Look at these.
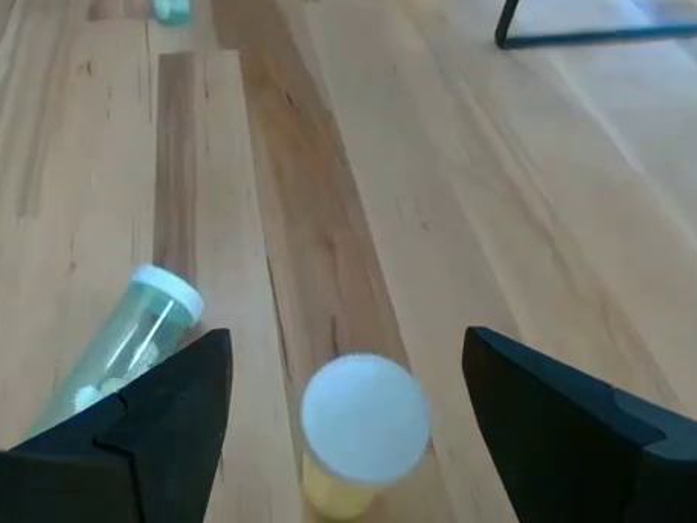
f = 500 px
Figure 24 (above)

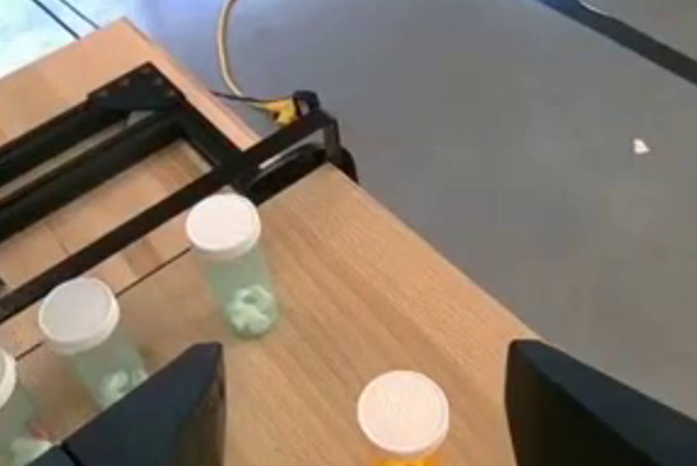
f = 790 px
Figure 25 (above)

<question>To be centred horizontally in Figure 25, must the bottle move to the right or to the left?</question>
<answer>right</answer>
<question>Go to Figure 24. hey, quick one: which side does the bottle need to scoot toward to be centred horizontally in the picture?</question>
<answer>right</answer>
